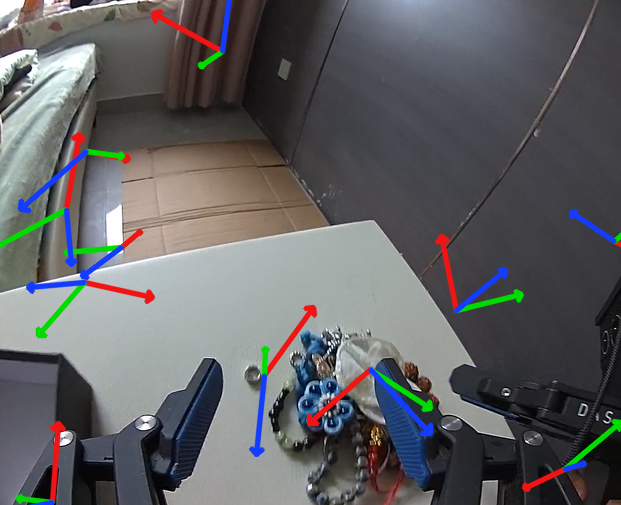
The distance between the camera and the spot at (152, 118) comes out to 1266 mm.
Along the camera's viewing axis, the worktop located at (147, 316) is 209 mm out.
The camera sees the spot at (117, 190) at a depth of 887 mm.
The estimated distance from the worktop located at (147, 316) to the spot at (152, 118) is 1448 mm.
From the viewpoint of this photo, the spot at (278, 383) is 208 mm away.
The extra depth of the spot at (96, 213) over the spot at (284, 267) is 510 mm.
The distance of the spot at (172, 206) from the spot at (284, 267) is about 778 mm.
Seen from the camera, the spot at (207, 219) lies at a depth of 914 mm.
